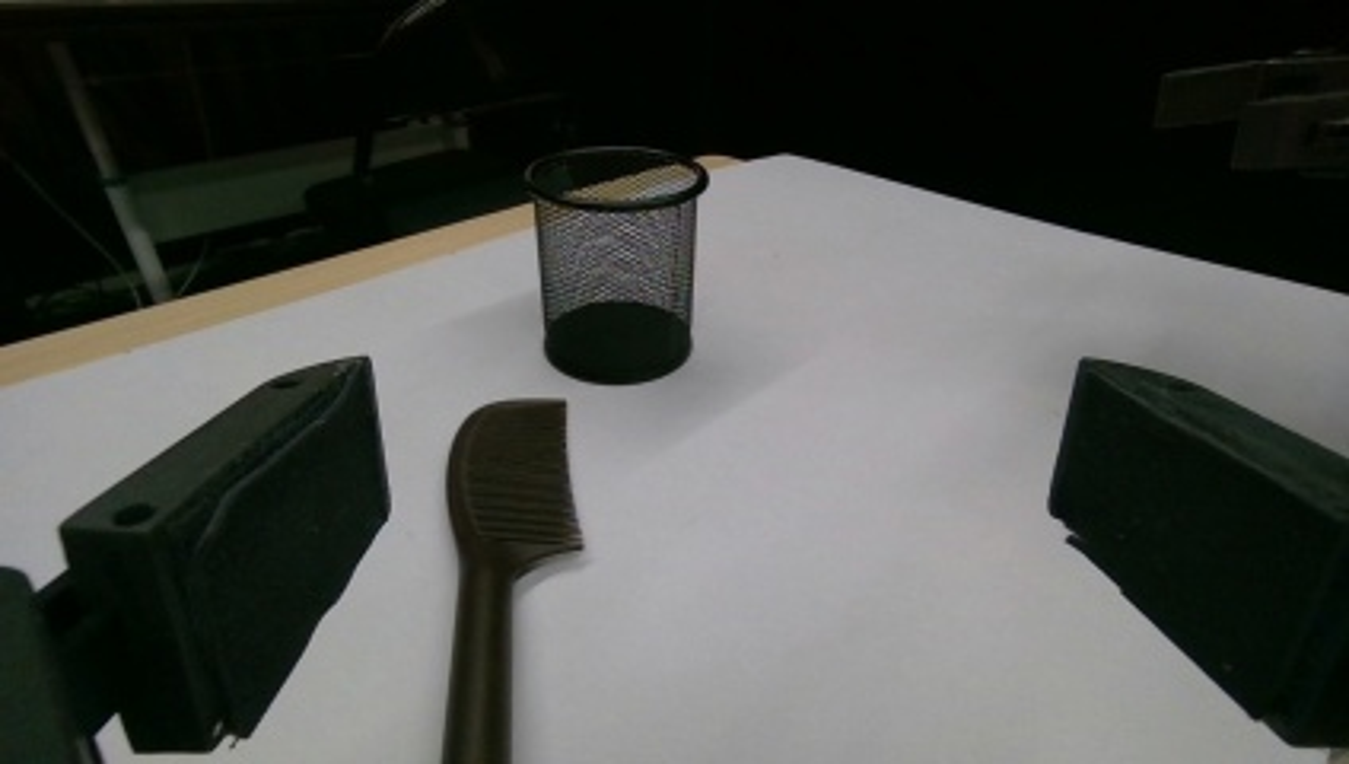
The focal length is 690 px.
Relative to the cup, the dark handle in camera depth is closer.
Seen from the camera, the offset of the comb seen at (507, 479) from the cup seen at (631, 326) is 4.9 cm to the left, 6.9 cm down and 5.5 cm back.
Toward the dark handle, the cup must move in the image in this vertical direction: down.
